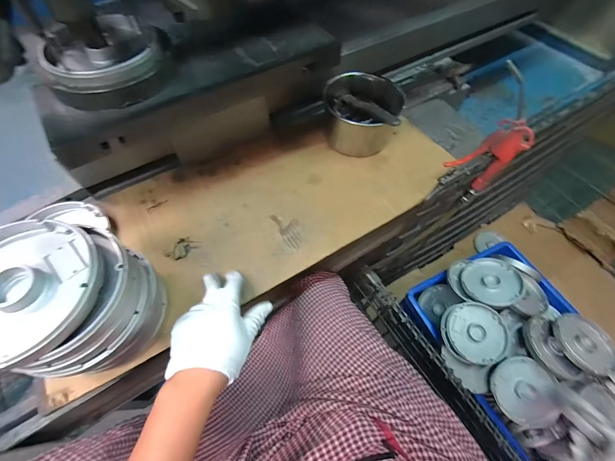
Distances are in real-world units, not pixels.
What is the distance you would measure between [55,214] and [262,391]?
0.488 metres

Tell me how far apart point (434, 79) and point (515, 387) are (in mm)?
753

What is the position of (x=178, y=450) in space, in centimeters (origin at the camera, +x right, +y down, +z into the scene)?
(-11.3, 19.3, 25.3)

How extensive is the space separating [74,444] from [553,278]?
5.260ft

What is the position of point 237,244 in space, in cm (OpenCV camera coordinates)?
(-11.2, 2.3, 46.2)

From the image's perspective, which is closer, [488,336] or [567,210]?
[488,336]

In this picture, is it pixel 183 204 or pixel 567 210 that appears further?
pixel 567 210

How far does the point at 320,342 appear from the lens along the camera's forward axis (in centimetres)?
50.0

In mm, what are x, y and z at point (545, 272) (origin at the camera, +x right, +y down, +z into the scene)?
(1032, 183, 1253)

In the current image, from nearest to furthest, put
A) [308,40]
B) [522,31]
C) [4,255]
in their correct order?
[4,255], [308,40], [522,31]

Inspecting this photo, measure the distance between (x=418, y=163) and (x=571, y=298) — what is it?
1184 mm

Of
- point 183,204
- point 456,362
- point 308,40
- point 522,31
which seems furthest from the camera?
point 522,31

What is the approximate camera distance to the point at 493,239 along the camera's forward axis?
1226 millimetres

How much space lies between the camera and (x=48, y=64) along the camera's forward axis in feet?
1.168

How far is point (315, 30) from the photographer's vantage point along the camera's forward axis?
461 millimetres

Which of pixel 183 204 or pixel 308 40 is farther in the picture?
pixel 183 204

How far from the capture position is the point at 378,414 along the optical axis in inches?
15.31

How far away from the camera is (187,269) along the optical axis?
44.0 cm

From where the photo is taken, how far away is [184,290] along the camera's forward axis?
423 mm

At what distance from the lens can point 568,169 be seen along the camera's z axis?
3.728 feet

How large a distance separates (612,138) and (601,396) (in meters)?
0.895

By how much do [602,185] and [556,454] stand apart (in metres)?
0.934

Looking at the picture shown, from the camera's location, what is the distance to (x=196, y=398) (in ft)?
0.890
